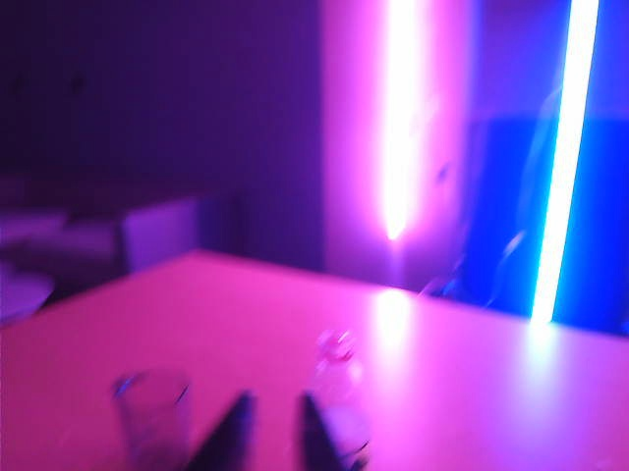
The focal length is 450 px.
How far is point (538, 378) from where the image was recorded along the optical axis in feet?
2.35

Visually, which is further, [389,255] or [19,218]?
[19,218]

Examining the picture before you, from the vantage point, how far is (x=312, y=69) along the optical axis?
205.1cm

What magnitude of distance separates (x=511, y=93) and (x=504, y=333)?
904 mm

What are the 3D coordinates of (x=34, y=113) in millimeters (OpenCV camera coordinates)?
(-1852, -786, 2913)

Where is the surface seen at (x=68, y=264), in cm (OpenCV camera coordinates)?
(-122.4, 14.8, 218.5)

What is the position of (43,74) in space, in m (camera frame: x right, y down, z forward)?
(-1.718, -0.996, 2.785)

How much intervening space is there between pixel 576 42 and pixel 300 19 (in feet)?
4.02

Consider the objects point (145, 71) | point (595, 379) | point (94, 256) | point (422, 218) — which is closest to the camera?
point (595, 379)

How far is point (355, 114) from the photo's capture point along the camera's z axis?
1589 mm

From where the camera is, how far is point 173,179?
259.9cm

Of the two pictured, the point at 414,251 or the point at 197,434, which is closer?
the point at 197,434

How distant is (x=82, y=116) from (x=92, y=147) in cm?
19.4

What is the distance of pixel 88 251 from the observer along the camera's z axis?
6.945 feet

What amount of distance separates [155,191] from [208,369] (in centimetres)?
190.2

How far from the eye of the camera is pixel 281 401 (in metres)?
0.66

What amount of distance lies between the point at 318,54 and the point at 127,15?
1.16 metres

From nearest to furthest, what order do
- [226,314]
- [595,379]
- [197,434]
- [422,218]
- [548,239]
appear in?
[197,434], [595,379], [226,314], [548,239], [422,218]

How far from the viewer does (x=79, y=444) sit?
22.56 inches

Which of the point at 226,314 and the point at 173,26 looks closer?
the point at 226,314

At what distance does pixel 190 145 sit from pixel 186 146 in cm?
3.1

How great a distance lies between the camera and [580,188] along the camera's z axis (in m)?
1.17

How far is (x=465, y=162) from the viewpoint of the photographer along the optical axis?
4.839 feet
